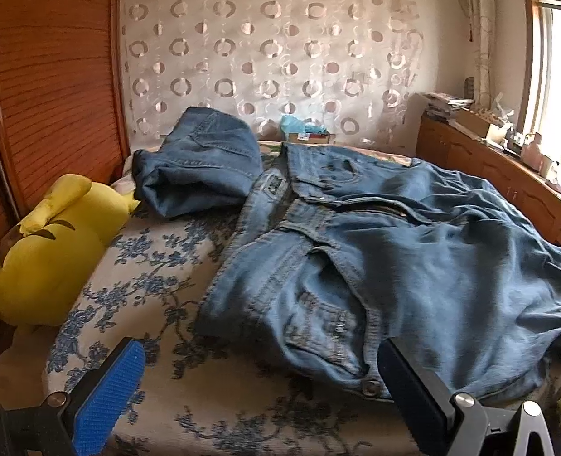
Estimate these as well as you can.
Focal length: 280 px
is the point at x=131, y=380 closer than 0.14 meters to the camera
Yes
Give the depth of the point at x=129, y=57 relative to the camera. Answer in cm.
153.1 centimeters.
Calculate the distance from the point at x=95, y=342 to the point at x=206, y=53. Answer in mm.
They're about 1992 millimeters apart.
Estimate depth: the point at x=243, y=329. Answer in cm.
Its depth is about 14.4 centimeters.
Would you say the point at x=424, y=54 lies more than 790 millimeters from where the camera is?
Yes
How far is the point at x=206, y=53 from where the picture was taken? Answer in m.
It's 1.621 meters away.
